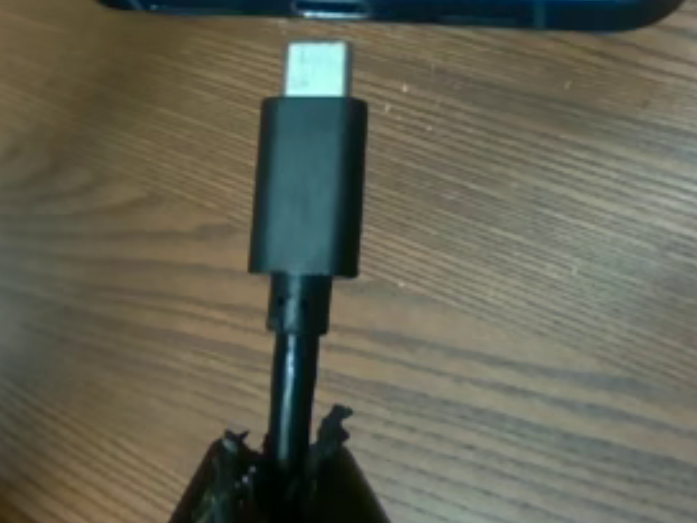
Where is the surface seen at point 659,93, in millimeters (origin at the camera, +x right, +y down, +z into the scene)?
(112, -61, 301)

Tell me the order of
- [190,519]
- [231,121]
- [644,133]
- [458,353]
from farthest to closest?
[231,121], [458,353], [644,133], [190,519]

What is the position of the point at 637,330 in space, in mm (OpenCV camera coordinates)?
(103, 24, 309)

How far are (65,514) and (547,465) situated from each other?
0.24 meters

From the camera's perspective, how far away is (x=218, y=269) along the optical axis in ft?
1.25

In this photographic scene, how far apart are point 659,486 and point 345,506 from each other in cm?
26.4

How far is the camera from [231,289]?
37.7 cm

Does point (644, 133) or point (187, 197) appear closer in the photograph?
point (644, 133)

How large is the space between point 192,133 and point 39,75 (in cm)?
10.4

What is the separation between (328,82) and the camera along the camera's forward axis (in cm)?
9.1

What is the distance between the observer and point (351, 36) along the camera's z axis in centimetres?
34.8

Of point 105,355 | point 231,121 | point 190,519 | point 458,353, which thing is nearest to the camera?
point 190,519

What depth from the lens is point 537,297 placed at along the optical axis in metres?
0.32

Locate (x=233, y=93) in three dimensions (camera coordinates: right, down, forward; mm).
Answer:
(-53, -77, 373)

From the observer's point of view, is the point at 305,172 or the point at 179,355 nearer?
the point at 305,172

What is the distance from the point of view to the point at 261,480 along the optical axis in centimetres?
8.2

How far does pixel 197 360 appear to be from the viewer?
0.39 meters

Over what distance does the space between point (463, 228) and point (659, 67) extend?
0.09m

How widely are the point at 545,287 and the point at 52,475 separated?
0.27 meters

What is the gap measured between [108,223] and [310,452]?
338 millimetres

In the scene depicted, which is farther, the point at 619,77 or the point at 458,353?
the point at 458,353

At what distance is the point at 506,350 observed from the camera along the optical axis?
32.8 centimetres

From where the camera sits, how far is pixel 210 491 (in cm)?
7.7
